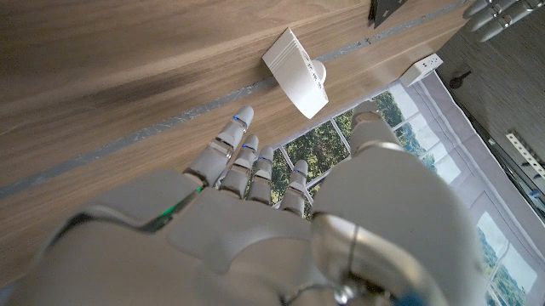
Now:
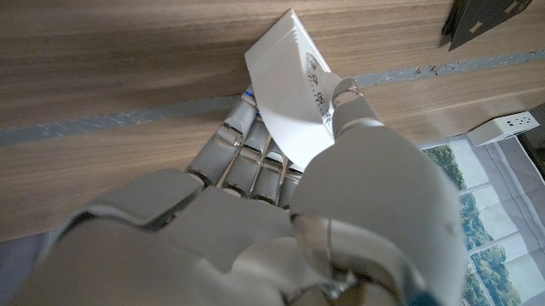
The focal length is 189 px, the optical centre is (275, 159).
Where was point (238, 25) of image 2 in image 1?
[260, 42]
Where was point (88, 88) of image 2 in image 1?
[175, 99]
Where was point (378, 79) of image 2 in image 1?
[336, 54]
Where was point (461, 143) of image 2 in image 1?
[396, 86]
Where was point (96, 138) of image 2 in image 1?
[167, 135]
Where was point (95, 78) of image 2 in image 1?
[181, 91]
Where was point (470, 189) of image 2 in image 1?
[407, 120]
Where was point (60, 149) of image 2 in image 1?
[143, 148]
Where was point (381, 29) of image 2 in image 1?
[335, 25]
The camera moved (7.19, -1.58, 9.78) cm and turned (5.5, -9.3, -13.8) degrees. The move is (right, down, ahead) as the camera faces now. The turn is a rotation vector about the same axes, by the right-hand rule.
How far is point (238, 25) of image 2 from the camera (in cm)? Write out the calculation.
Same point in image 1: (260, 42)
Lens distortion: small, but non-square pixels can throw off triangulation
Estimated depth ≈ 12.8 cm
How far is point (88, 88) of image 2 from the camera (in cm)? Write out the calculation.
Same point in image 1: (175, 99)
Lens distortion: small
With the camera's turn undone = (175, 99) rotated by (-5.5, 9.3, 13.8) degrees = (227, 105)
Parallax in x = 227 - 88 = 139 px
Pixels from centre = 227 - 275 = -48 px
Depth = (focal length * move right - pixels from centre * move ahead) / parallax = (189 * 7.19 - (-48) * 9.78) / 139 = (1358.91 - (-469.44)) / 139 = 1828.35 / 139 = 13.2 cm
